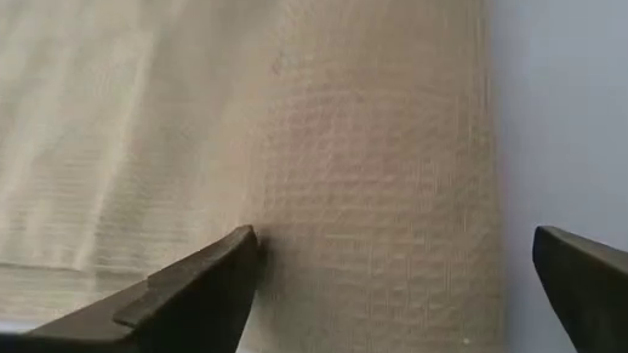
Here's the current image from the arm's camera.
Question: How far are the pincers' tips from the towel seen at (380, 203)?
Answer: About 0.6 in.

